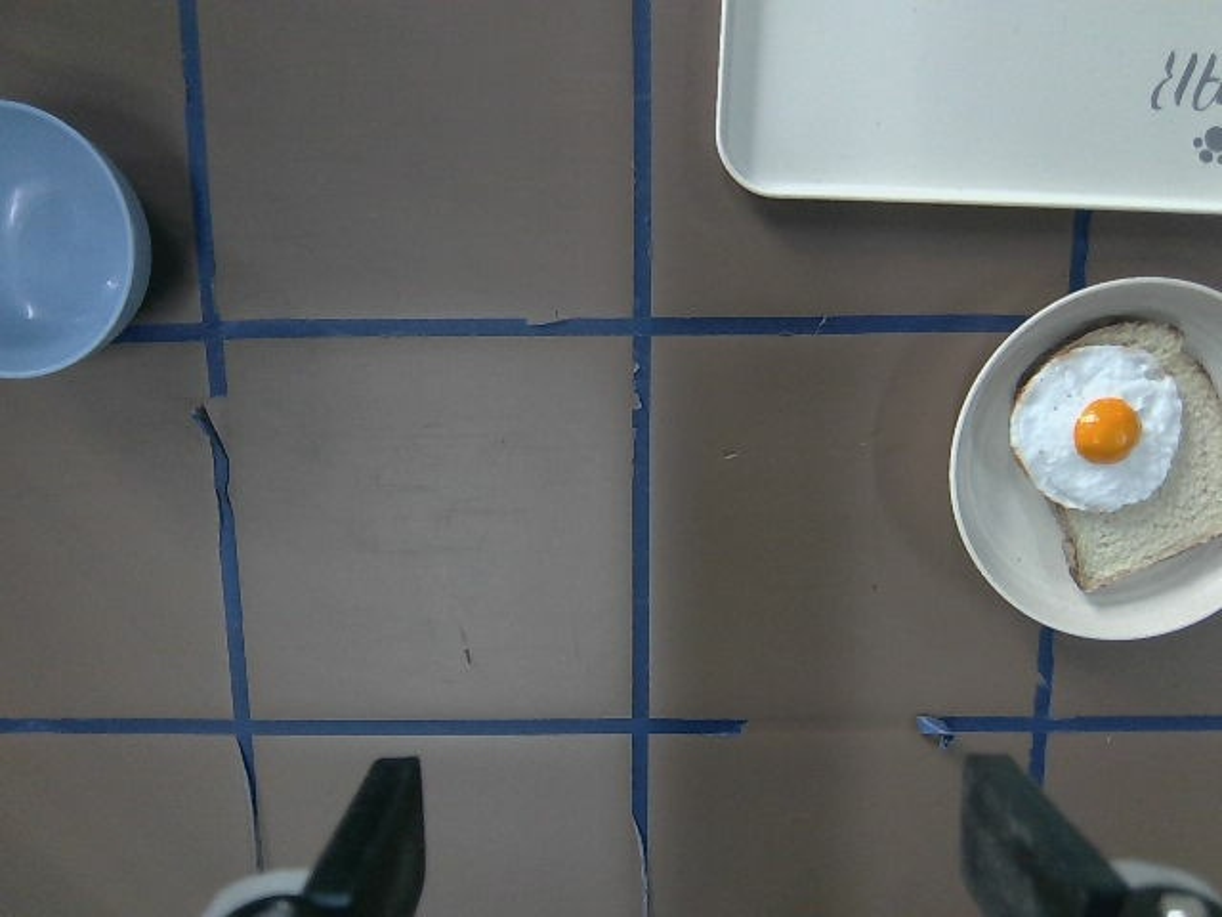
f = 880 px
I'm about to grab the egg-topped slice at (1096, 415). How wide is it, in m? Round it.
0.09 m.
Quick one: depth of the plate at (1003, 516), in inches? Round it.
20 in.
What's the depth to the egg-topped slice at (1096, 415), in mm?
469 mm.
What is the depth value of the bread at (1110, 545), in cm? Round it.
49 cm.
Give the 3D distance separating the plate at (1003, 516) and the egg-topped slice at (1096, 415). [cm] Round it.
7 cm.
